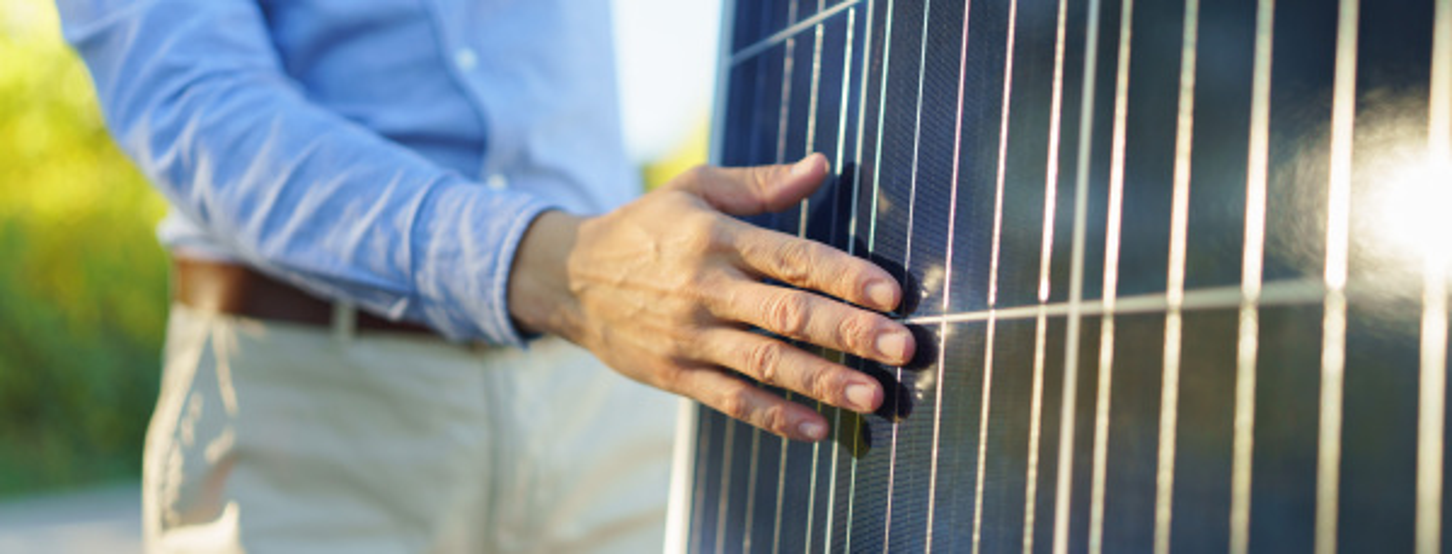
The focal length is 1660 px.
The camera is separated from the shirt cuff by 824 mm.
The camera is separated from the spot at (337, 247) by 876 mm.
The camera is separated from the spot at (911, 127) by 664 mm.
